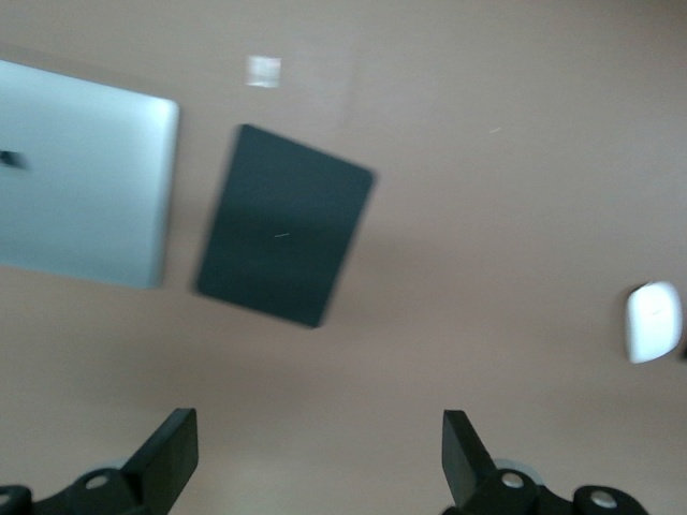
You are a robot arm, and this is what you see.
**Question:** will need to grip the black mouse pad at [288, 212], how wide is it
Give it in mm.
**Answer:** Probably around 158 millimeters.

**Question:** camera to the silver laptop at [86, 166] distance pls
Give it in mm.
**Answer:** About 436 millimeters.

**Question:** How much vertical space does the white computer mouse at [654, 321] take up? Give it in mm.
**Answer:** Its top is 16 millimeters up.

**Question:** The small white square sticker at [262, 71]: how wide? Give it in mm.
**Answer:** Close to 34 millimeters.

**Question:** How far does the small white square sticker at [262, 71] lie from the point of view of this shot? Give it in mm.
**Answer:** 438 millimeters, roughly.

